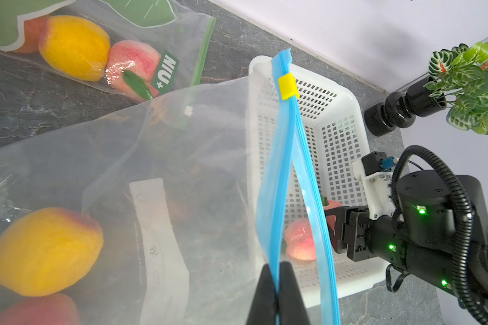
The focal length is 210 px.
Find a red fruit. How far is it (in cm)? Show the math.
Location: (34, 25)
Edge pixels: (25, 52), (37, 17)
Apparent size = sqrt((37 - 25)^2 + (52 - 17)^2) = 37 px
Actual size ≈ 4.3 cm
Depth = focal length * actual size / apparent size = 210 * 4.3 / 37 = 24.4 cm
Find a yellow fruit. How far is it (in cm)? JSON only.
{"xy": [44, 252], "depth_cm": 19.3}
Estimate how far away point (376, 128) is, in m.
0.65
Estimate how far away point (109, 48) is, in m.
0.28
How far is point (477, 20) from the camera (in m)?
0.58
